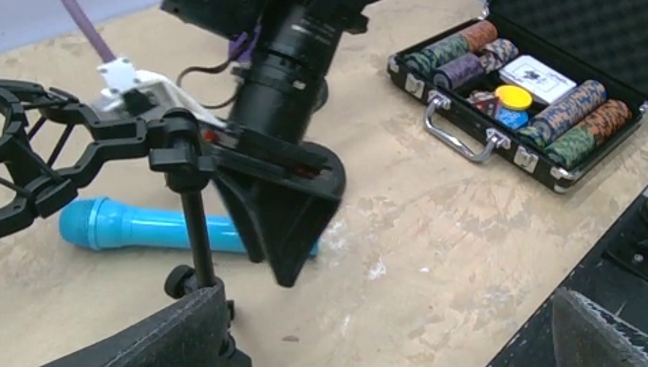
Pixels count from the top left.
Out of pixel column 402, row 14 and pixel column 516, row 150, closest to the camera is pixel column 516, row 150.
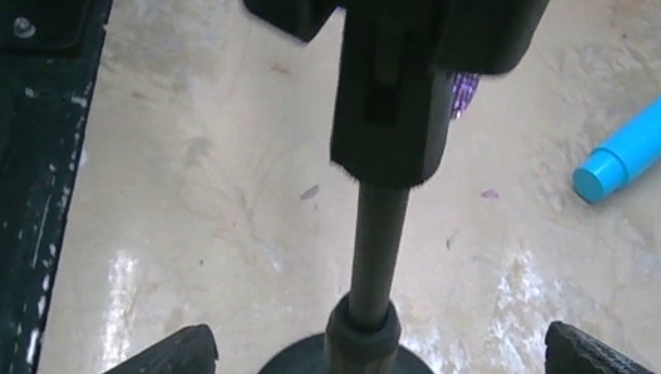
Out of pixel column 225, row 271 and pixel column 630, row 14, closest to the camera is pixel column 225, row 271.
